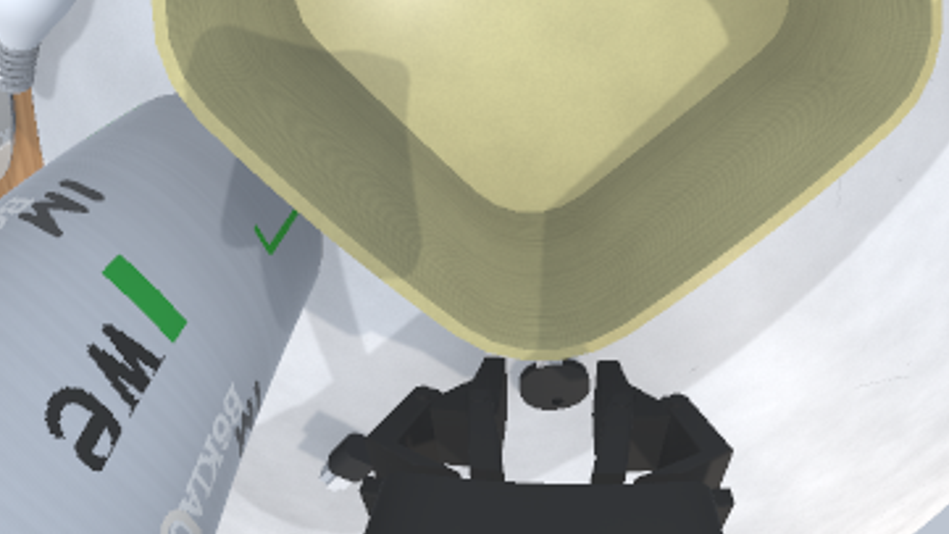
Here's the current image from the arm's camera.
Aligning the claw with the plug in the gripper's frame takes 0.08 m left and 0.04 m down.
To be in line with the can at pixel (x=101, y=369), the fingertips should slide 0.06 m left.
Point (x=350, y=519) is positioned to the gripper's left.
